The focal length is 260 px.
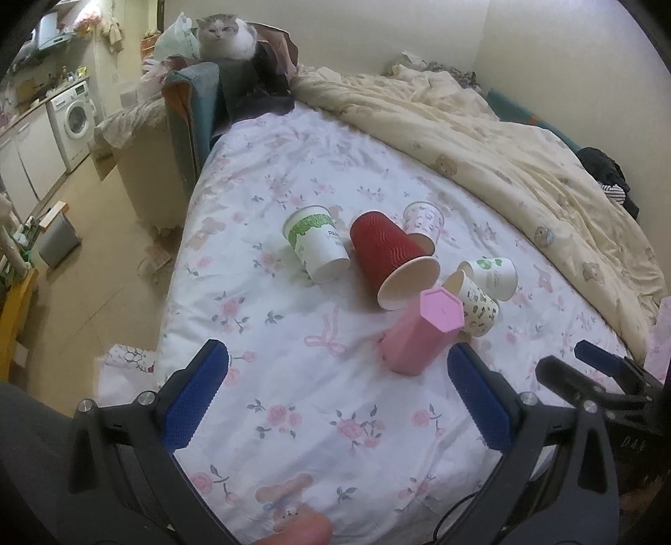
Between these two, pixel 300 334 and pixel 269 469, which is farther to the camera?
pixel 300 334

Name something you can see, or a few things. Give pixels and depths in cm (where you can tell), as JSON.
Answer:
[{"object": "pink-print cup", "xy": [421, 221], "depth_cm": 35.4}, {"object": "red ribbed cup", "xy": [388, 256], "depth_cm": 28.9}, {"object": "floor", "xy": [84, 260]}, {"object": "cream quilt", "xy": [503, 138], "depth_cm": 72.1}, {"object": "cartoon cup", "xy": [475, 303], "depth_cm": 27.4}, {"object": "pink hexagonal cup", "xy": [420, 335], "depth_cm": 22.5}]

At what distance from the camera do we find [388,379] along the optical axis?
260 millimetres

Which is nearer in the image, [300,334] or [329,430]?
[329,430]

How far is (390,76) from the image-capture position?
3.810 feet

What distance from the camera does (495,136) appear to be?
0.74 metres

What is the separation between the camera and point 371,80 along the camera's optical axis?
1.04 m

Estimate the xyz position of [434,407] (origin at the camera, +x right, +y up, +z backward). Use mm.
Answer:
(108, -152, -242)

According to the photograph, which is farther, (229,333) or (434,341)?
(229,333)

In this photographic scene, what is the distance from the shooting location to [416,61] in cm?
116.2

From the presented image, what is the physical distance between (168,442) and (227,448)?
6.58 inches

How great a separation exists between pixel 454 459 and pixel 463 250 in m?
0.34

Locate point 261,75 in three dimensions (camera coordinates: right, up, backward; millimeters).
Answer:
(-323, 827, -835)

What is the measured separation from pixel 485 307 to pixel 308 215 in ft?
0.81

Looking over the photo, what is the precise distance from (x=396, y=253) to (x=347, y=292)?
0.08m

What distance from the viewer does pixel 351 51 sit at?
1107 mm

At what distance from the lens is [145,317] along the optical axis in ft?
2.29

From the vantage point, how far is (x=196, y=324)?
0.812 feet
